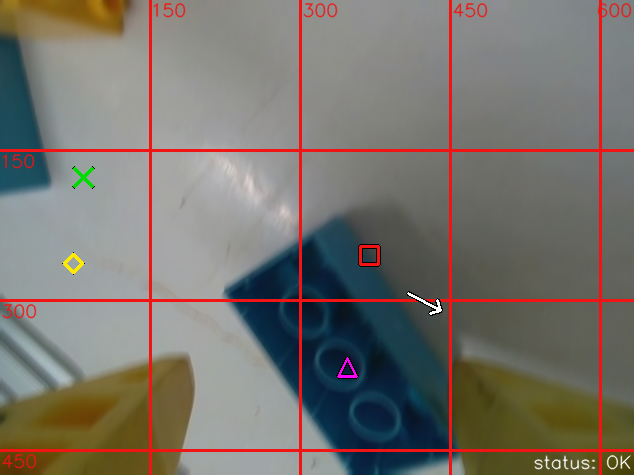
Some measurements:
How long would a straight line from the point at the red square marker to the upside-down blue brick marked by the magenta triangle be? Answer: about 3.1 cm
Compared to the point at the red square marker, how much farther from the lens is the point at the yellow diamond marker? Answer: about 4.1 cm
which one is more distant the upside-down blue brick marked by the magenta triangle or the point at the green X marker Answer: the point at the green X marker
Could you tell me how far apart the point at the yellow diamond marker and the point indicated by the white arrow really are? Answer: about 13.6 cm
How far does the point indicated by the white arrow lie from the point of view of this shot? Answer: about 10.7 cm
